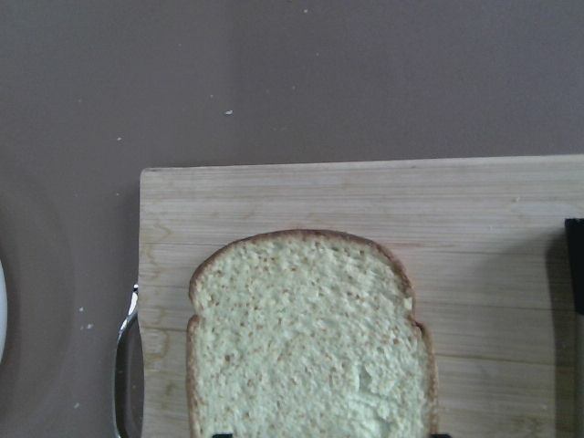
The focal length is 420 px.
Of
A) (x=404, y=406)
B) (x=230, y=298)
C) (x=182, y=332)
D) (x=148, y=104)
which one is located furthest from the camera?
(x=148, y=104)

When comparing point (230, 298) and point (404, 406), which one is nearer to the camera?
point (404, 406)

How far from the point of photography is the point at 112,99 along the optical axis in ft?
0.85

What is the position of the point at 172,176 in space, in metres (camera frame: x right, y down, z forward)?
(-0.064, -0.022, 0.226)

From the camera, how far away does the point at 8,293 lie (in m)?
0.28

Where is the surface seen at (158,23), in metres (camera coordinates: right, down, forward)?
(-0.081, -0.117, 0.253)

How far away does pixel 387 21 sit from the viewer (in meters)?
0.22

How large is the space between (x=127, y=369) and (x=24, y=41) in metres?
0.23

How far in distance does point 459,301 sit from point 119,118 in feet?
0.71

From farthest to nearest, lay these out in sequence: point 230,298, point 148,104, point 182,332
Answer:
1. point 148,104
2. point 182,332
3. point 230,298

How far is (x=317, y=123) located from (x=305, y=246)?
0.07m

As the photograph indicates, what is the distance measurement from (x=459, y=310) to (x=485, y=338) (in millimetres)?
15

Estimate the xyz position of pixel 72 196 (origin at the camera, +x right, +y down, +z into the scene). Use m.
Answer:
(-0.138, -0.013, 0.264)

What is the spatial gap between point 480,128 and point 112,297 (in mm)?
223

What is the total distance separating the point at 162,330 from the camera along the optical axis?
0.22 meters

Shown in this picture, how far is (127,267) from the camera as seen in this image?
25.0 centimetres

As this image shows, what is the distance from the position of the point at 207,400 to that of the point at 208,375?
0.01 meters

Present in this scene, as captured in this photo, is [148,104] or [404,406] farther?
[148,104]

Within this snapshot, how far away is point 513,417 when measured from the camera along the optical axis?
0.18 meters

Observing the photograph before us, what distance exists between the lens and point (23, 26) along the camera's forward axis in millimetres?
281

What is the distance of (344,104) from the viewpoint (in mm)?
220

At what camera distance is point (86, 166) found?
0.860 feet
